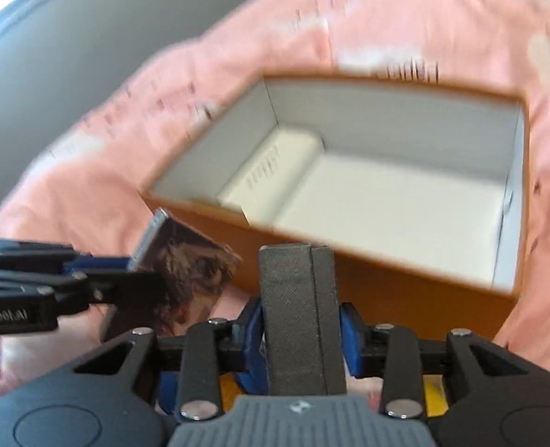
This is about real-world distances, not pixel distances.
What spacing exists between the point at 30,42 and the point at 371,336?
5.002 ft

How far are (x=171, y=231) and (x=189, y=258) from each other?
0.019 meters

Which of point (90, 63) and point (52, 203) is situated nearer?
point (52, 203)

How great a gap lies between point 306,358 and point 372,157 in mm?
329

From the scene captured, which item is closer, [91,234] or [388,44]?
[91,234]

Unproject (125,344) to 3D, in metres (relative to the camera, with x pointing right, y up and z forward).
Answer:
(-0.040, -0.032, 0.083)

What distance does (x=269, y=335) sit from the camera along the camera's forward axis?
0.126 m

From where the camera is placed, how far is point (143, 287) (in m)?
0.175

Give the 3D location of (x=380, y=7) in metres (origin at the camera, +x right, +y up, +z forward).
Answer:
(0.168, 0.359, 0.479)

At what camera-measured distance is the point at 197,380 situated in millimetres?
68

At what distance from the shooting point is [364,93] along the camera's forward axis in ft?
1.119

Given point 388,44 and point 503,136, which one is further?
point 388,44

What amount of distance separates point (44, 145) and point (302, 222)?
133.6cm

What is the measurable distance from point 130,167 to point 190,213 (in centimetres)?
20.3

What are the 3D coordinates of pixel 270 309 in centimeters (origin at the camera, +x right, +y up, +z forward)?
(-0.2, -3.3, 13.0)

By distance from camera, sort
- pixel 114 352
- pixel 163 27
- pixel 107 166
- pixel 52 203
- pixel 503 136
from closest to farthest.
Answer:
pixel 114 352, pixel 503 136, pixel 52 203, pixel 107 166, pixel 163 27

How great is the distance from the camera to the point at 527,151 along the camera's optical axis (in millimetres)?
209

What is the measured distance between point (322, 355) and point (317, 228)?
25.1 centimetres

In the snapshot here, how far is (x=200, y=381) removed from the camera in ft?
0.222

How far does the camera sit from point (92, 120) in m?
0.571

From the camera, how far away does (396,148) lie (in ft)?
1.233

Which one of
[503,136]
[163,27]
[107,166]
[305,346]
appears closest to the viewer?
[305,346]

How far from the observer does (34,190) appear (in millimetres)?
364
